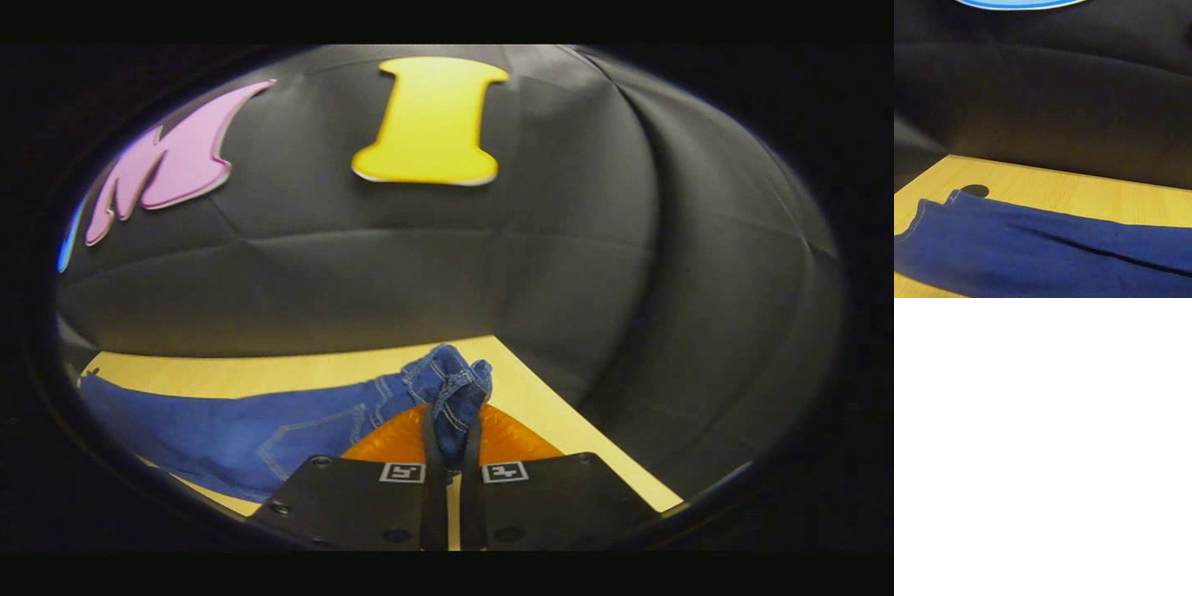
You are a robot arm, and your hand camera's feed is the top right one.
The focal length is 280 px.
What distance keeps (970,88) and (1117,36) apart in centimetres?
26.8

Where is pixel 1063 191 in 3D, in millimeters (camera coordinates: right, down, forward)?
(39, 90, 508)

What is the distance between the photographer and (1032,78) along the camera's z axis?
429 millimetres

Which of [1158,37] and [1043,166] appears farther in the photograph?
[1043,166]

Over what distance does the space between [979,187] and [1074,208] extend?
0.19m

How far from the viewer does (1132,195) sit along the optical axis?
490 millimetres

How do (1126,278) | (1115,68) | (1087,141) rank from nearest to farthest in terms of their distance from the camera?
(1126,278) → (1115,68) → (1087,141)

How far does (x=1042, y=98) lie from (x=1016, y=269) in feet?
0.99

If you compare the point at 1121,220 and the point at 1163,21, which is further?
the point at 1121,220

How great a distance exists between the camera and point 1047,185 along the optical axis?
20.81 inches

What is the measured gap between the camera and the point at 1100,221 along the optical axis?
15.90 inches

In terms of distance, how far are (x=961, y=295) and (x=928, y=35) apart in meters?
0.45

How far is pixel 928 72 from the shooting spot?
0.47 m

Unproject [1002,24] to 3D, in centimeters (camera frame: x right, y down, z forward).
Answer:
(-7.0, -21.6, 37.6)

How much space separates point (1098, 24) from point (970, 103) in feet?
0.91

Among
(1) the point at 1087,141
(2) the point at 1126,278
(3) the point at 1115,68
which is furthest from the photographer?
(1) the point at 1087,141

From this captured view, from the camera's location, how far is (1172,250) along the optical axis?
32.8cm

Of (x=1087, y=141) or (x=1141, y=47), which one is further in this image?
(x=1087, y=141)

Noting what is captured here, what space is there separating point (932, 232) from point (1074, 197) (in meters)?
0.26

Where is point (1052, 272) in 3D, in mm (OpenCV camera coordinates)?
(7, 170, 302)

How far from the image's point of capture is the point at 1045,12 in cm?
35.0

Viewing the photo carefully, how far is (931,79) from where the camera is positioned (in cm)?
47.5

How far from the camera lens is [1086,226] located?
0.39 meters
